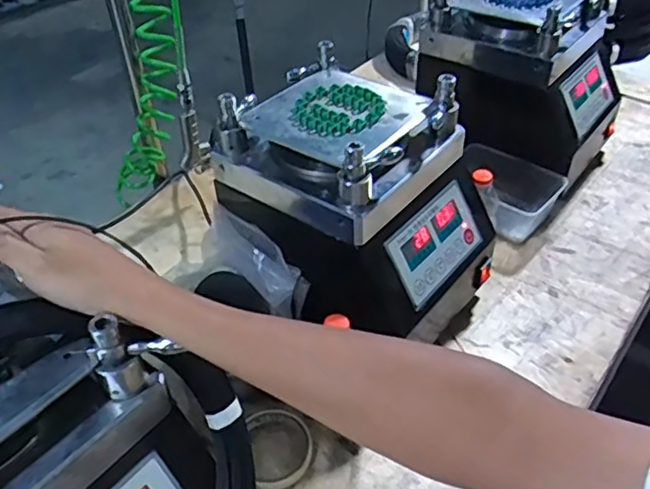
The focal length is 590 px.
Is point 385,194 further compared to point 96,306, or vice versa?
point 385,194

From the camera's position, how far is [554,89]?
2.780 feet

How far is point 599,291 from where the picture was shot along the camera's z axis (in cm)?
81.2

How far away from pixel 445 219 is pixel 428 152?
0.279ft

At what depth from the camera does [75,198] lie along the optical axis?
2.418 meters

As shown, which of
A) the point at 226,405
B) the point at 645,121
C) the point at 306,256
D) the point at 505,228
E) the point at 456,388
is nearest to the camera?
the point at 456,388

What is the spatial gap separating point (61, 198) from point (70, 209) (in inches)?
2.33

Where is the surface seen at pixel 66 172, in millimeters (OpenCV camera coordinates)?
(-1055, -293, 2403)

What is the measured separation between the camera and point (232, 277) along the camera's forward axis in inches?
27.58

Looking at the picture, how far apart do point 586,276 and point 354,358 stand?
1.910 ft

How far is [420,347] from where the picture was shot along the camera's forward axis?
0.371 meters

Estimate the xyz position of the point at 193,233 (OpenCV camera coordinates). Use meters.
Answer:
(-0.209, -0.017, 0.930)

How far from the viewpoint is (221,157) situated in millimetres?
674

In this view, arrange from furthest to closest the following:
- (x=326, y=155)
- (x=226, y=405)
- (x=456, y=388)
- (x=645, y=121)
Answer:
(x=645, y=121) > (x=326, y=155) > (x=226, y=405) > (x=456, y=388)

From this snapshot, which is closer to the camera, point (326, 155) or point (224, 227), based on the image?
point (326, 155)

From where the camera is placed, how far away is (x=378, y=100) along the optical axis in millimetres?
667

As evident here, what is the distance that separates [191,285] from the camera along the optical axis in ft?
2.387

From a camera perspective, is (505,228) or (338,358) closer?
(338,358)

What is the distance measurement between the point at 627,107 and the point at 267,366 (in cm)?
104.6

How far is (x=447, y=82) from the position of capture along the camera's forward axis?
25.88 inches

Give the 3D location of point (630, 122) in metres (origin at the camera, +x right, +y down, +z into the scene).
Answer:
(0.579, -0.230, 1.114)

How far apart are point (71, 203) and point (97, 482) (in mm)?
2206

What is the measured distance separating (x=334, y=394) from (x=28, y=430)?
240 mm
